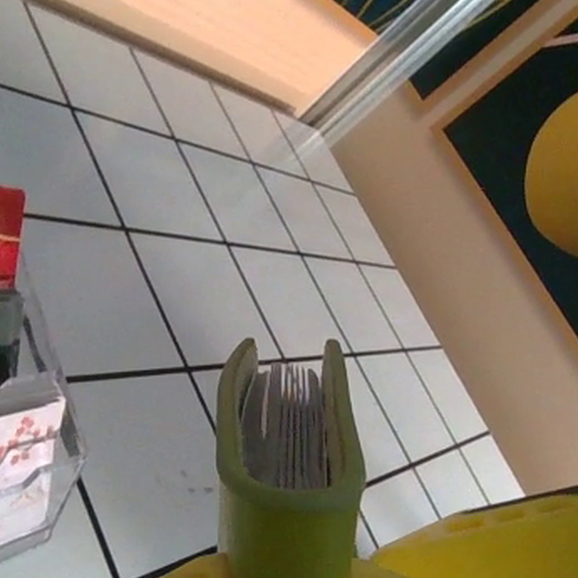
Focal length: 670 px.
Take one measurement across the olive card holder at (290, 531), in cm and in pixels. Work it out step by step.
True size ≈ 1.5 cm
Edges: (220, 548), (354, 548)
Apparent size = 354 − 220 = 134 px
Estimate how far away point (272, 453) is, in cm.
8.4
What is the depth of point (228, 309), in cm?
44.9
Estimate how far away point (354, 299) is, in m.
0.60
